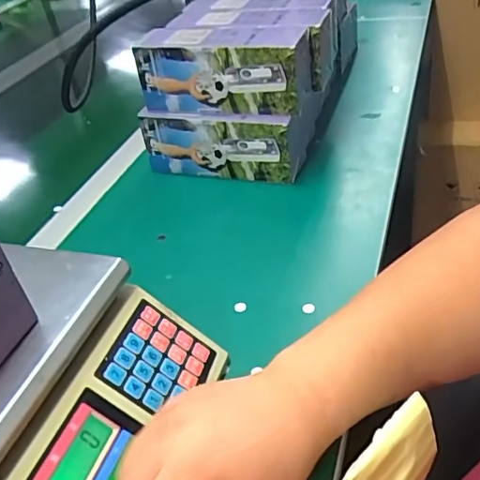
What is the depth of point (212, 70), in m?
0.612
